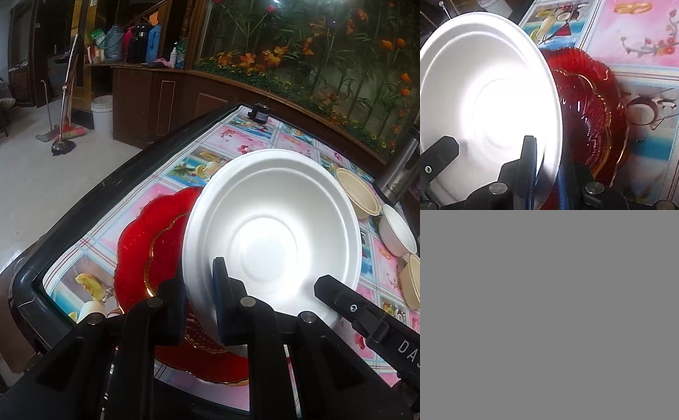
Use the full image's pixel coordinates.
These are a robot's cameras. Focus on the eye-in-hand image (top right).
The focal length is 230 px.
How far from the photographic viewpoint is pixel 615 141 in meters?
0.169

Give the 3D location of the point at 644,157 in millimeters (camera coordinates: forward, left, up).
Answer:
(182, -80, -46)

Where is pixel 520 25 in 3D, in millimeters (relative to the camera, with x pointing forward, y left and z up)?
(397, 51, 142)

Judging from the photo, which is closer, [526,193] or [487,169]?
[526,193]

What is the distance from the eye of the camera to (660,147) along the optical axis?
17.9 centimetres

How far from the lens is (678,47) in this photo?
216 mm

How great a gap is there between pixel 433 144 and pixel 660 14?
27.8cm

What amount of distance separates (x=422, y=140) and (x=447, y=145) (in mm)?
24

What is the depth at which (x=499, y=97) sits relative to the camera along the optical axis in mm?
170

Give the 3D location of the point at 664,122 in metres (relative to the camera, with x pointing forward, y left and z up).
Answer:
(0.188, -0.101, -0.017)

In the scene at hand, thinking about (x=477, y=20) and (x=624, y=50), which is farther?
(x=624, y=50)

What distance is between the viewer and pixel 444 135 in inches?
6.76

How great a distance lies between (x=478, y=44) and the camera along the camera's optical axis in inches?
5.88

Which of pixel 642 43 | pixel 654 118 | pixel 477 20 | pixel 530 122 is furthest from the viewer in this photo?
pixel 642 43

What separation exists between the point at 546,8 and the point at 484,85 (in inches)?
10.55

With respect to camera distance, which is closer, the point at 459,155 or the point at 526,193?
the point at 526,193

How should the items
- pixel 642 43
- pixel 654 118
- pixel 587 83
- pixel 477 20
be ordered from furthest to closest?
1. pixel 642 43
2. pixel 587 83
3. pixel 654 118
4. pixel 477 20

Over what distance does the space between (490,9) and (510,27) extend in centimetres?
201.7

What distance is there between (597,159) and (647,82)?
97 millimetres

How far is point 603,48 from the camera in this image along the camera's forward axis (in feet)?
0.886

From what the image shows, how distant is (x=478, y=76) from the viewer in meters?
0.170

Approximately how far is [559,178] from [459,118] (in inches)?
4.54

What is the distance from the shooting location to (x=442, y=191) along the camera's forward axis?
14.7cm
